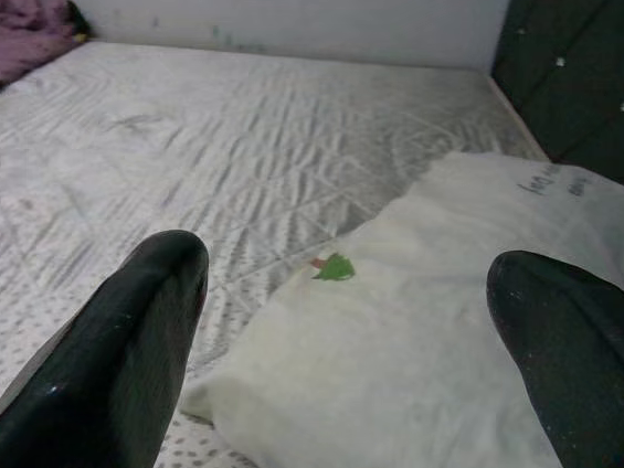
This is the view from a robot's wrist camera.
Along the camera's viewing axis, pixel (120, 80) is 118.3 cm out.
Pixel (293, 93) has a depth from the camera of 116.9 cm.
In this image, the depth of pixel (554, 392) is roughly 8.0 cm.
